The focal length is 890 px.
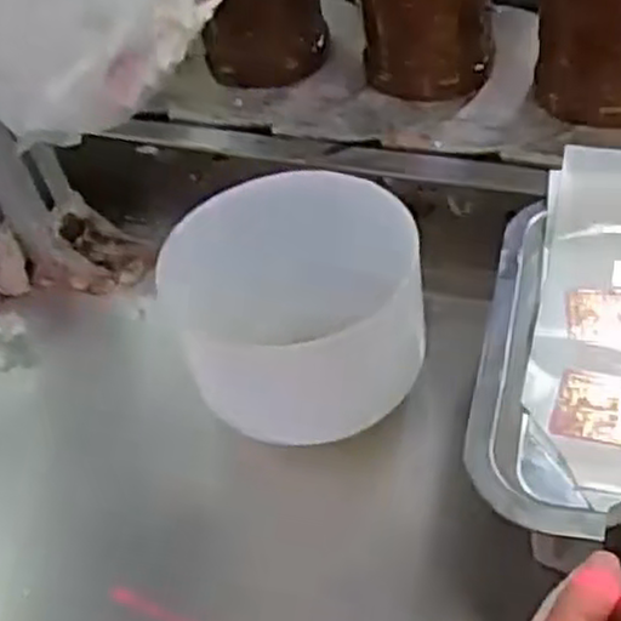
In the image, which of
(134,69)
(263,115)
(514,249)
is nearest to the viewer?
(134,69)

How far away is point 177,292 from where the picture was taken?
1.396ft

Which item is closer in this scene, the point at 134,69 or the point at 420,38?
the point at 134,69

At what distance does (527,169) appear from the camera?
525 millimetres

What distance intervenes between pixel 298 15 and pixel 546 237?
0.265 m

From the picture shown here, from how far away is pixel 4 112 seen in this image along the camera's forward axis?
0.337 metres

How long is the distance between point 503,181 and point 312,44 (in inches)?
7.51

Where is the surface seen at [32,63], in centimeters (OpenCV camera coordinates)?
(-9.9, -8.9, 33.4)

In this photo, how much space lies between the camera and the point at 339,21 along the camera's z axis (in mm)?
667

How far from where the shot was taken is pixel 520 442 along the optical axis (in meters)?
0.361

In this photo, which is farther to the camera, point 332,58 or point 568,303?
point 332,58

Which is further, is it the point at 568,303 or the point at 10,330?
the point at 10,330

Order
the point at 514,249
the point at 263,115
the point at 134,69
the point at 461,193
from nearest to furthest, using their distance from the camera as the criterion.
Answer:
the point at 134,69 < the point at 514,249 < the point at 461,193 < the point at 263,115

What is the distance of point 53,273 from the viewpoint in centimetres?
55.8

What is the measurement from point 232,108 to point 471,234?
194mm

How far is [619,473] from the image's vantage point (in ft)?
1.130

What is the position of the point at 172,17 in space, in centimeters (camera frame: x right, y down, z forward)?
(-5.9, -12.7, 39.8)

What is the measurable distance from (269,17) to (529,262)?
10.88 inches

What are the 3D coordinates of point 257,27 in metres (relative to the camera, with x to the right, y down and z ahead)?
(-0.034, -0.190, 0.609)

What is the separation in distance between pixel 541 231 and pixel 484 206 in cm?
8.1

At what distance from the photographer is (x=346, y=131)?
1.884 ft

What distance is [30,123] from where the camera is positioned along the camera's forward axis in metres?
0.338

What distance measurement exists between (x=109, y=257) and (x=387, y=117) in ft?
0.643
